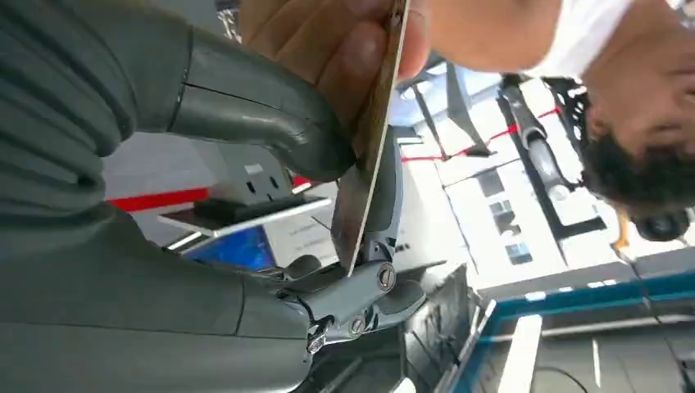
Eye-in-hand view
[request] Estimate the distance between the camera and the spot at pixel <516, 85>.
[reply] 5.7 feet.
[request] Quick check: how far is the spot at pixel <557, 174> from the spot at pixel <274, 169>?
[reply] 4.2 feet.
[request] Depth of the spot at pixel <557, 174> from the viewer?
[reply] 5.3 feet.
